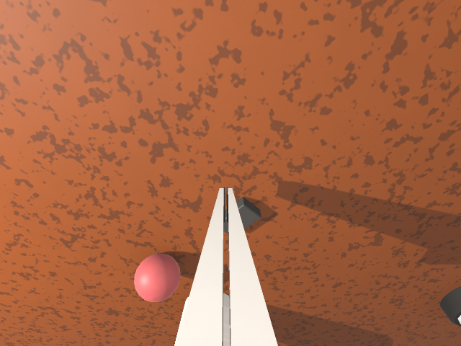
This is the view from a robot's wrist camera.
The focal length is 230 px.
- the block seen at (245, 213) separation from fingertips (cm): 4.1
- the surface at (226, 264) distance along gripper axis (cm): 2.8
- the ball seen at (157, 277) separation from fingertips (cm): 10.9
- lateral gap from the jaws to the surface at (92, 57) (cm; count right as positive): -7.6
- tool tip to the surface at (117, 184) (cm): 9.3
